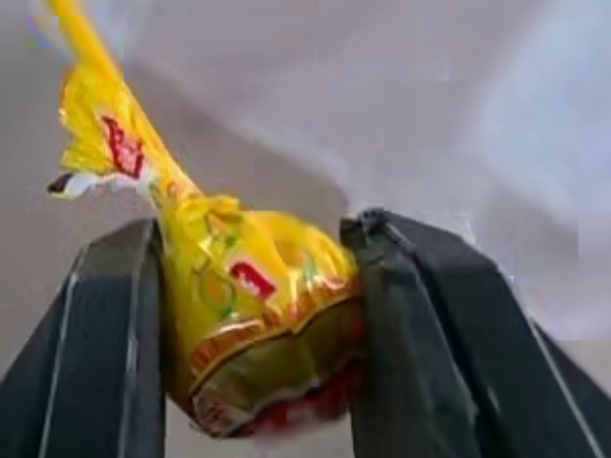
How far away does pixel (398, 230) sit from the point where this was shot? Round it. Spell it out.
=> three inches
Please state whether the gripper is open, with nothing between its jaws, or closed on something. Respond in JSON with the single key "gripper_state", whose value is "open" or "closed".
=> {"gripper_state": "closed"}
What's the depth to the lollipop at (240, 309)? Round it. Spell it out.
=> three inches
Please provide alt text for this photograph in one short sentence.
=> A lollipop in a yellow wrapper is held between two dark gripper jaws against a pale grey background.
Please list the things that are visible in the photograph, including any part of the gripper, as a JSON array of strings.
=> ["wrapped lollipop with a yellow stick", "left gripper jaw", "right gripper jaw", "pale grey background"]
